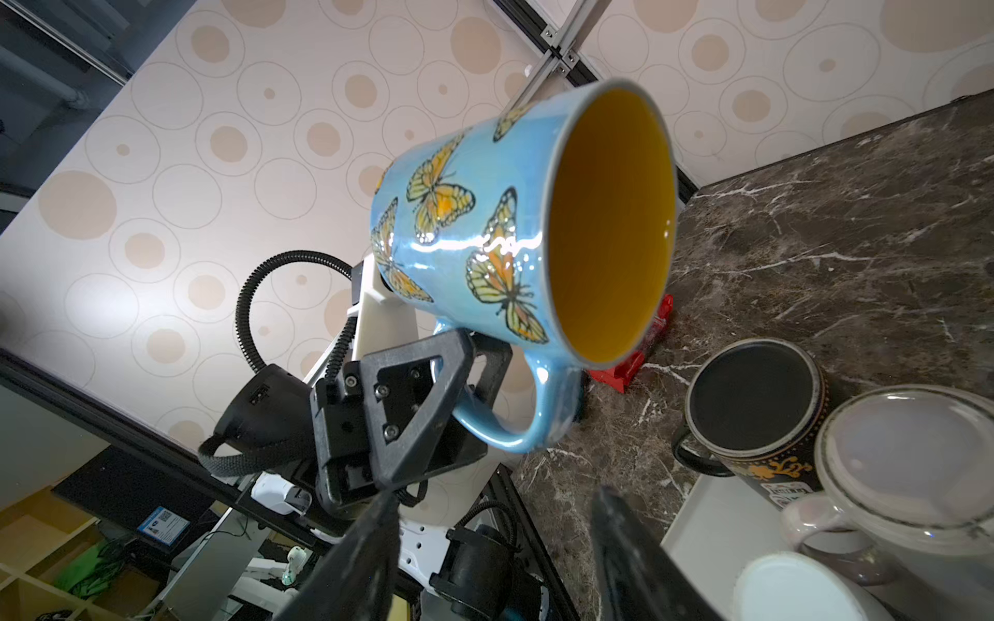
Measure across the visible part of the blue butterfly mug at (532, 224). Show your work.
True size ≈ 7.9 cm
Opposite edges: (493, 119), (587, 368)
Size in pixels = sqrt((587 - 493)^2 + (368 - 119)^2) = 266 px
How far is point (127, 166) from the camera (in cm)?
58.5
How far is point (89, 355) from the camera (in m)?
0.59
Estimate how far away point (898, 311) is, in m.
0.33
